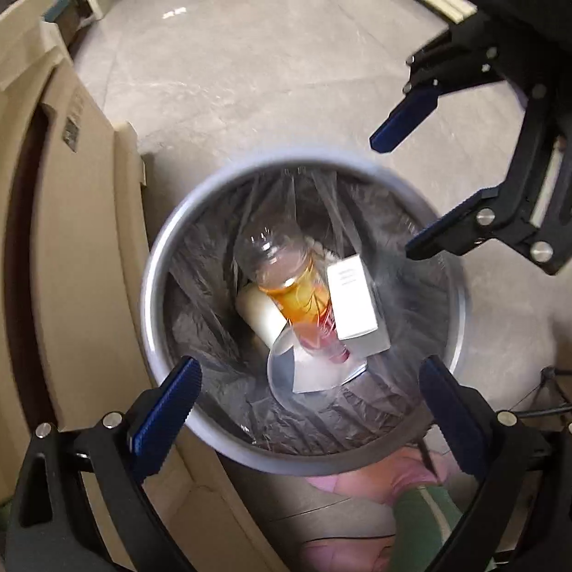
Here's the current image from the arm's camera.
the white printed box @ (353, 303) how wide

0.045 metres, roughly.

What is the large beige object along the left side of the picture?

It looks like a piece of beige furniture with panelled fronts.

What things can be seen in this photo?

There is a lined bin holding a plastic bottle, a small white box and other rubbish, along with black gripper jaws, a beige piece of furniture, a tiled floor and someone's feet in pink footwear.

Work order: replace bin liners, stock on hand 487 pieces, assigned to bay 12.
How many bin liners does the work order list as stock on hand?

487 pieces

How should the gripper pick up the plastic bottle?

Close the jaws gently around the sides of the bottle so it isn't crushed, and lift it without snagging the bag.

